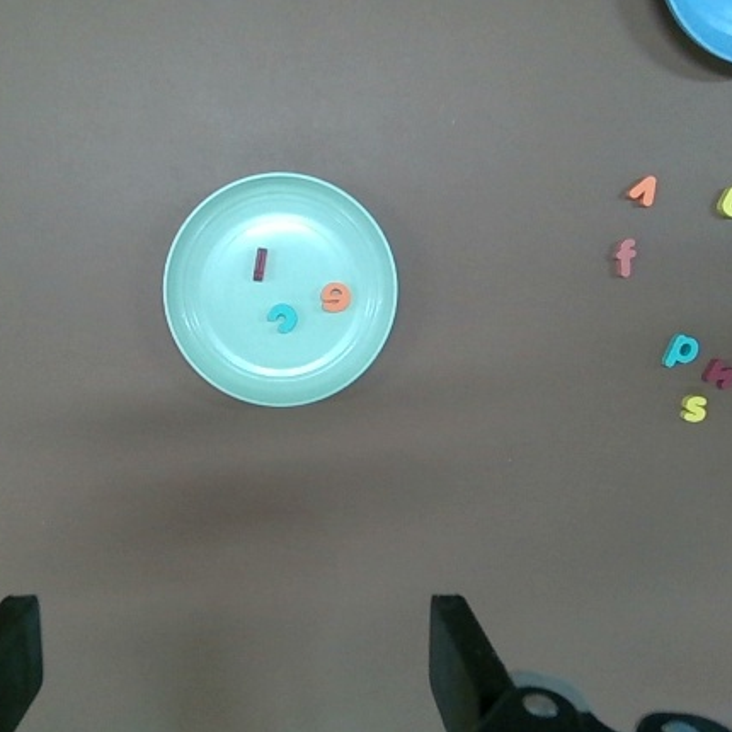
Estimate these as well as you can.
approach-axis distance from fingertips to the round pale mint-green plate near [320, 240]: 418 mm.
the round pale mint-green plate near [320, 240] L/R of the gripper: Right.
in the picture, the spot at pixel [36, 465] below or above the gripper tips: Above.
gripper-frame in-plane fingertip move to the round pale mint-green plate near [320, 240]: Right 45 mm; up 129 mm.
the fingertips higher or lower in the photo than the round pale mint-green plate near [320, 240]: Lower.
